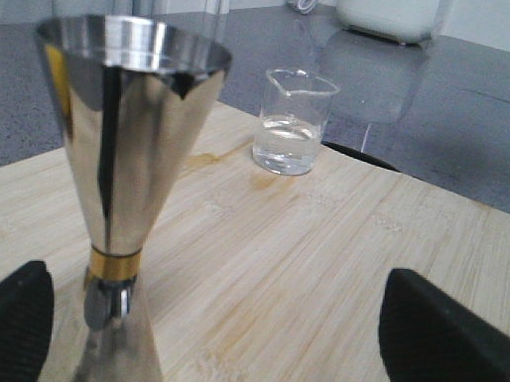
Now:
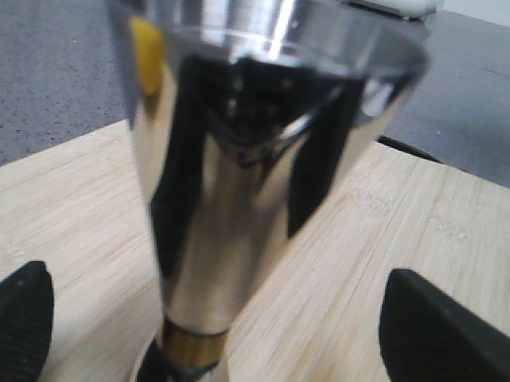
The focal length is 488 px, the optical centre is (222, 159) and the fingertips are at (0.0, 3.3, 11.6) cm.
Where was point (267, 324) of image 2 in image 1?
[208, 287]
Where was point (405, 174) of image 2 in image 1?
[358, 179]
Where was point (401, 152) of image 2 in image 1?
[360, 161]
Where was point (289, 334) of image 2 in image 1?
[224, 295]
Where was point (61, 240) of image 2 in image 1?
[47, 222]
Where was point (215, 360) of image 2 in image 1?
[132, 276]
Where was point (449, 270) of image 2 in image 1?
[378, 255]
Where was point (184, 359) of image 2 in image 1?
[108, 276]
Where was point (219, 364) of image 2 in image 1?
[136, 281]
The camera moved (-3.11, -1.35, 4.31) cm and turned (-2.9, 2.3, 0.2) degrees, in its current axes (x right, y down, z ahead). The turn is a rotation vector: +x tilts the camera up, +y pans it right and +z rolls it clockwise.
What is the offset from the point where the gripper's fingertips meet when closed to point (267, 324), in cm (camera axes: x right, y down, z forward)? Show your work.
In image 1: (208, 287)
Lens distortion: small
With the camera's turn undone = (208, 287) rotated by (2.9, -2.3, -0.2) degrees = (189, 261)
Shift in x = 189 − 267 = -78 px
Pixels from centre = 189 − 222 = -33 px
Depth = (focal length × move right − pixels from centre × move ahead) ÷ shift = (488 × (-3.11) − (-33) × 4.31) ÷ (-78) = (-1517.68 − (-142.23)) ÷ (-78) = -1375.45 ÷ (-78) = 17.6 cm
Right of the camera = (x − centre x) × depth ÷ focal length = (267 − 222) × 17.6 ÷ 488 = 1.6 cm
Down from the camera = (y − centre y) × depth ÷ focal length = (324 − 159) × 17.6 ÷ 488 = 6.0 cm
Offset = (right, down, depth) − fingertips = (1.6, 6.0, 17.6) − (0.0, 3.3, 11.6) = (1.6, 2.7, 6.0) cm
Is that point where the fingertips would close? no
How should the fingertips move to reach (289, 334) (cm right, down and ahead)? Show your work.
In image 1: (224, 295)
Lens distortion: small
With the camera's turn undone = (224, 295) rotated by (2.9, -2.3, -0.2) degrees = (205, 269)
Shift in x = 205 − 289 = -84 px
Pixels from centre = 205 − 222 = -17 px
Depth = (focal length × move right − pixels from centre × move ahead) ÷ shift = (488 × (-3.11) − (-17) × 4.31) ÷ (-84) = (-1517.68 − (-73.27)) ÷ (-84) = -1444.41 ÷ (-84) = 17.2 cm
Right of the camera = (x − centre x) × depth ÷ focal length = (289 − 222) × 17.2 ÷ 488 = 2.4 cm
Down from the camera = (y − centre y) × depth ÷ focal length = (334 − 159) × 17.2 ÷ 488 = 6.2 cm
Offset = (right, down, depth) − fingertips = (2.4, 6.2, 17.2) − (0.0, 3.3, 11.6) = (2.4, 2.9, 5.6) cm
Is that point where the fingertips would close? no
